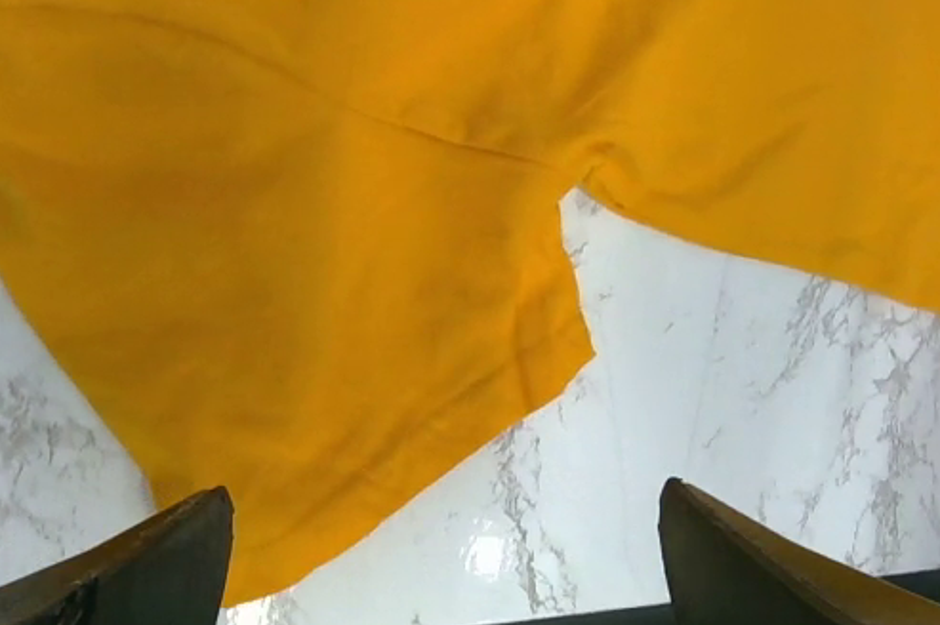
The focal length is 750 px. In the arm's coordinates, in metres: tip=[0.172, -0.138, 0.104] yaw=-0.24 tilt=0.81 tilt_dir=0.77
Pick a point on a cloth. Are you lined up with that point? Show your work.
Cloth: at (267, 180)
Where the gripper would land, going straight down: (292, 415)
Offset right in the image ≈ -0.005 m
Offset up in the image ≈ 0.069 m
Image right, in the arm's axes = (cos(yaw), sin(yaw)) = (cos(-0.24), sin(-0.24)) = (0.971, -0.238)
Image up, in the arm's axes = (-sin(yaw), cos(yaw)) = (0.238, 0.971)
Move = offset right · image right + offset up · image up = -0.005 · (0.971, -0.238) + 0.069 · (0.238, 0.971) = (0.012, 0.068) m
Goal = tip + move = (0.172, -0.138) + (0.012, 0.068) = (0.184, -0.070) m
Length of the move = √(0.012² + 0.068²) = 0.069 m
Lined up (within 0.02 m)? 0.069 ≥ 0.02, so no
